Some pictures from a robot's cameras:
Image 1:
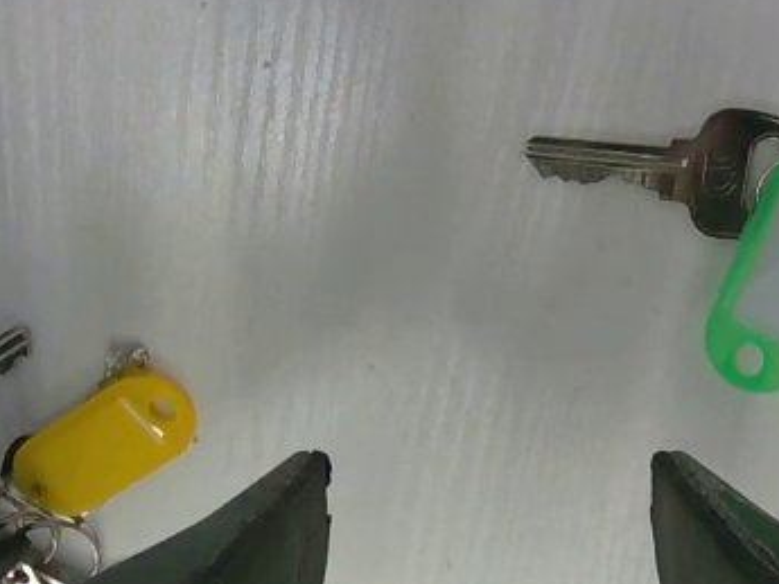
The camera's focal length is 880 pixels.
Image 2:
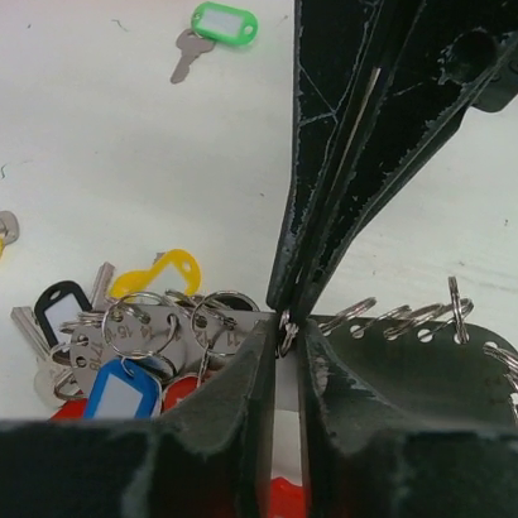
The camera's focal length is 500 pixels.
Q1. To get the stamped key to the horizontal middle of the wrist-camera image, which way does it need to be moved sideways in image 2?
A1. right

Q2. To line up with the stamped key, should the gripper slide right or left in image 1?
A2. right

